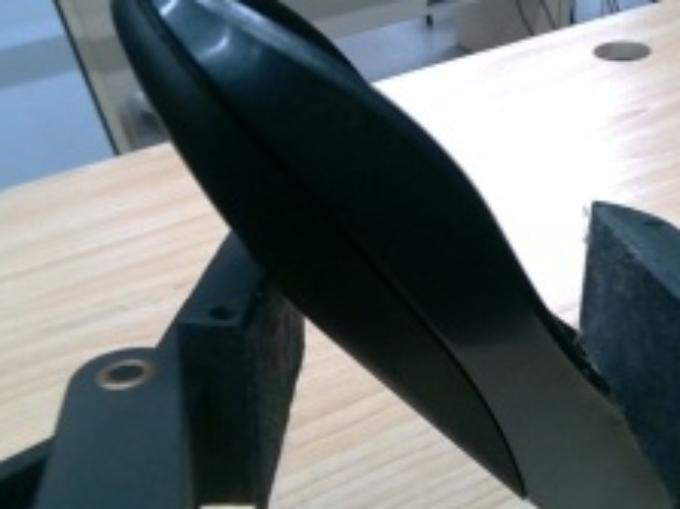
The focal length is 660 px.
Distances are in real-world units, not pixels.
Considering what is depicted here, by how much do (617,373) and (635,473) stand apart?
0.015 m

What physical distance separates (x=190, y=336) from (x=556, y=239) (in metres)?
0.330

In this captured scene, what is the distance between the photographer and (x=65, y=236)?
46.0cm

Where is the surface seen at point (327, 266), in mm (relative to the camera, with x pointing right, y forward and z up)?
(-1, 73, -1)

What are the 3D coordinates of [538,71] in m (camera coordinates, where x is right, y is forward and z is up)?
(0.173, 0.560, 0.160)

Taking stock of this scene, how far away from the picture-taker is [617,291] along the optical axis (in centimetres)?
9.2

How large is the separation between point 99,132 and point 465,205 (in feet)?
4.787

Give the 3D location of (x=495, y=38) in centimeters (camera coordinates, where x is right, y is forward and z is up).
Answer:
(41.3, 170.5, 57.5)

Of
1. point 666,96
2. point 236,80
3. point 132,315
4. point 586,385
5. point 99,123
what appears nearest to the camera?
point 236,80

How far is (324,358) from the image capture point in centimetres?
32.8

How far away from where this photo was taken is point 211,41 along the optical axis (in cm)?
6.4

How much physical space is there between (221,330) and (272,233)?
12 millimetres

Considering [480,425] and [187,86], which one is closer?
[187,86]

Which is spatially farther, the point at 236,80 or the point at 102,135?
the point at 102,135

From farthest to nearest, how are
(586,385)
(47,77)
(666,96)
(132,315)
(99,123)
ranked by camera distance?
1. (99,123)
2. (47,77)
3. (666,96)
4. (132,315)
5. (586,385)

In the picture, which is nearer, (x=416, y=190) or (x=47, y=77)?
(x=416, y=190)

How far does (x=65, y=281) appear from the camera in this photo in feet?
1.363

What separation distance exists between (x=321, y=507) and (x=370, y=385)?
2.47 inches

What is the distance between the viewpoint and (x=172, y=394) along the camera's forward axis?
0.219ft

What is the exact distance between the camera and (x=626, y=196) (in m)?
0.392

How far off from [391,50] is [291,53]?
212.2cm

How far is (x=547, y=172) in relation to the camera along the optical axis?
429mm

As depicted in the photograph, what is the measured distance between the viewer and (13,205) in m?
0.508
